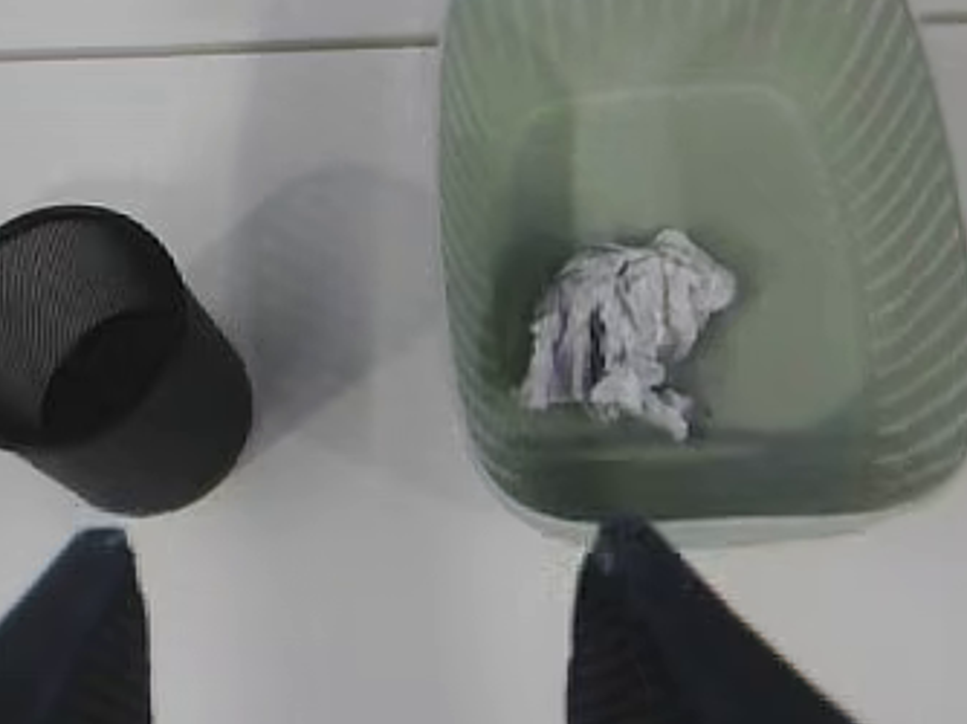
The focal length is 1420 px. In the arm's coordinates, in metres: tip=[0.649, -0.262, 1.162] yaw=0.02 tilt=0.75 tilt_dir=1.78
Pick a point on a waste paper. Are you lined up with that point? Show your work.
Waste paper: pixel (623, 328)
Spot straight below the gripper: (512, 674)
Gap right in the picture ≈ 0.042 m
Gap up in the picture ≈ 0.111 m
Picture right, in the arm's axes = (cos(yaw), sin(yaw)) = (cos(0.02), sin(0.02)) = (1.000, 0.020)
Picture up, in the arm's axes = (-sin(yaw), cos(yaw)) = (-0.020, 1.000)
Move = gap right × picture right + gap up × picture up = 0.042 × (1.000, 0.020) + 0.111 × (-0.020, 1.000) = (0.040, 0.112) m
Target = tip + move = (0.649, -0.262) + (0.040, 0.112) = (0.689, -0.150) m
Length of the move = √(0.040² + 0.112²) = 0.119 m
Lined up (within 0.02 m)? 0.119 ≥ 0.02, so no
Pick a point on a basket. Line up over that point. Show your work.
Basket: pixel (936, 264)
Spot straight below the gripper: (512, 674)
Gap right in the picture ≈ 0.137 m
Gap up in the picture ≈ 0.120 m
Picture right, in the arm's axes = (cos(yaw), sin(yaw)) = (cos(0.02), sin(0.02)) = (1.000, 0.020)
Picture up, in the arm's axes = (-sin(yaw), cos(yaw)) = (-0.020, 1.000)
Move = gap right × picture right + gap up × picture up = 0.137 × (1.000, 0.020) + 0.120 × (-0.020, 1.000) = (0.135, 0.123) m
Target = tip + move = (0.649, -0.262) + (0.135, 0.123) = (0.784, -0.139) m
Length of the move = √(0.135² + 0.123²) = 0.183 m
Lined up before moving (within 0.02 m)? 0.183 ≥ 0.02, so no
